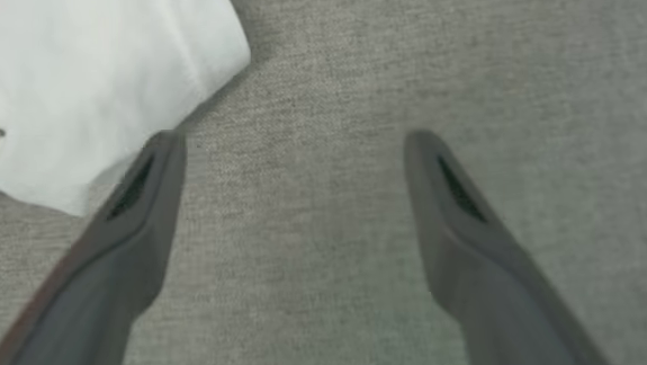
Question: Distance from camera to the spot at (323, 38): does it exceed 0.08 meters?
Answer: Yes.

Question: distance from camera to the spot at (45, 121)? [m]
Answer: 0.13

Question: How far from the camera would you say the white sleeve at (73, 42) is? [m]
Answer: 0.13

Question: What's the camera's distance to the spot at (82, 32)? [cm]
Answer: 13

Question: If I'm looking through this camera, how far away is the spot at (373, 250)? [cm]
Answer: 16

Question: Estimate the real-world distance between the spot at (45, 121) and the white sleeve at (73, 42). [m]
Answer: 0.02

